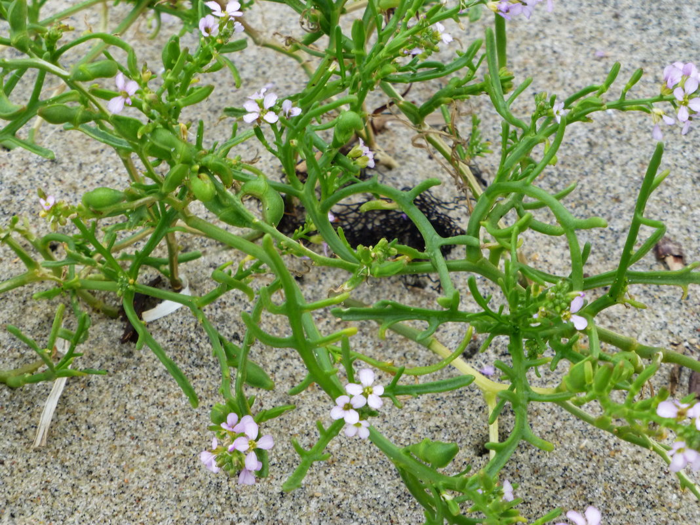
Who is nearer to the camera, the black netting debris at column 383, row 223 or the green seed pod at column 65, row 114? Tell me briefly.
The green seed pod, I think.
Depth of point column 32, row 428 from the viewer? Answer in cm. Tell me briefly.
42.3cm or so.
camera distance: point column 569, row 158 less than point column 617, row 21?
Yes
